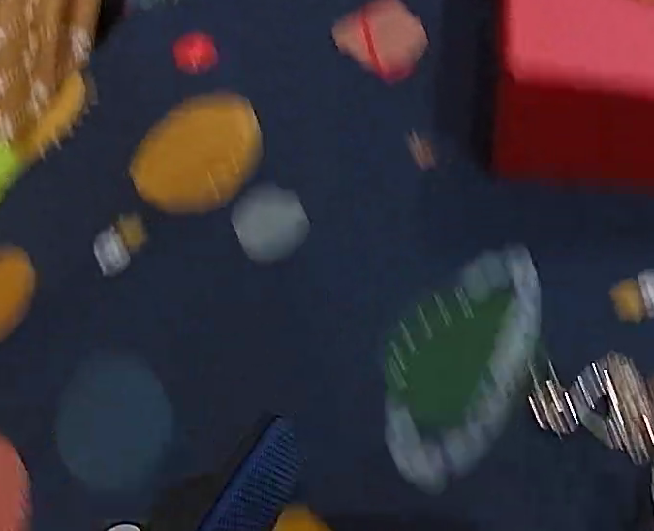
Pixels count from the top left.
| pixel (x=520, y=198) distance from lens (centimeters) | 19.4 |
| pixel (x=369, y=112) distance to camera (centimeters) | 22.6 |
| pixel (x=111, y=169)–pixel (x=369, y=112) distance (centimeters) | 10.6 |
